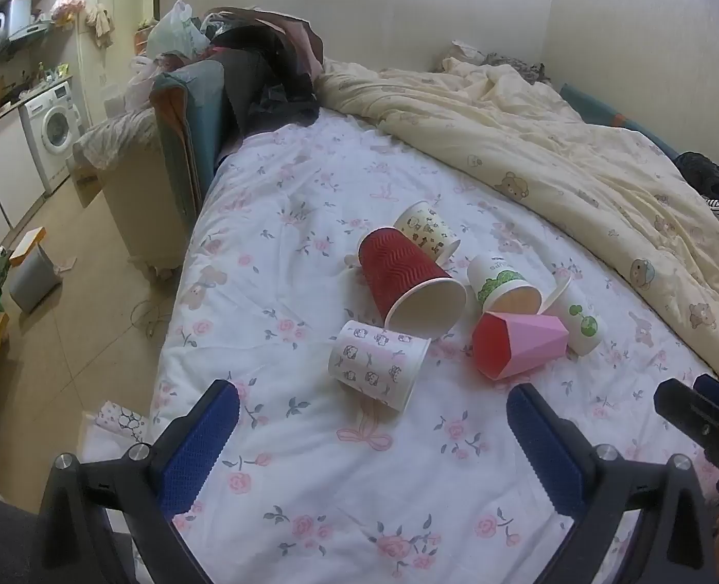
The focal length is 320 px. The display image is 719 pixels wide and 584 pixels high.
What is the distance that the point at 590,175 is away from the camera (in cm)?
60.1

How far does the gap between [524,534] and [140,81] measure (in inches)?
43.75

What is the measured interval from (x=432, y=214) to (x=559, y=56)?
1681 millimetres

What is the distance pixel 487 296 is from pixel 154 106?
545 millimetres

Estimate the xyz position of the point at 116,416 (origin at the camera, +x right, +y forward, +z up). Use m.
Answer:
(-0.518, 0.486, -0.259)

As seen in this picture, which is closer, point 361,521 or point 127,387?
point 361,521

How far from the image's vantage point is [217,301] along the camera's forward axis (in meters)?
0.312

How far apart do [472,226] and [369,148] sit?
306mm

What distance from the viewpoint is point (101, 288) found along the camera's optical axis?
920 mm

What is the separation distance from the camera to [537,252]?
448 mm

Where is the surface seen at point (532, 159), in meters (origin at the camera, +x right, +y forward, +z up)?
(0.346, 0.531, 0.270)

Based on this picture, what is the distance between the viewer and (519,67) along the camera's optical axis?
117.0cm

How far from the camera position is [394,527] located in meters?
0.193

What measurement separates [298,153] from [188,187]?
22.4 centimetres

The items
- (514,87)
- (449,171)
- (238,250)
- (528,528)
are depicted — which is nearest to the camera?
(528,528)

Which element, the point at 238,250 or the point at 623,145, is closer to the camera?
the point at 238,250

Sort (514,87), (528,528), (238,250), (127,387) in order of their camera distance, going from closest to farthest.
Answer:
(528,528) → (238,250) → (127,387) → (514,87)

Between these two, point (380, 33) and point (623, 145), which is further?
point (380, 33)

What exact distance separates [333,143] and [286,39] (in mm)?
700

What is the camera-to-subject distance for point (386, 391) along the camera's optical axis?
0.238 metres

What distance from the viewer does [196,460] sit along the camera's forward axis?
75 millimetres

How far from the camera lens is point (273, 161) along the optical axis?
539 millimetres

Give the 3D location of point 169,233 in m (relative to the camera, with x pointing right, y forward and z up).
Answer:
(-0.538, 0.771, 0.164)
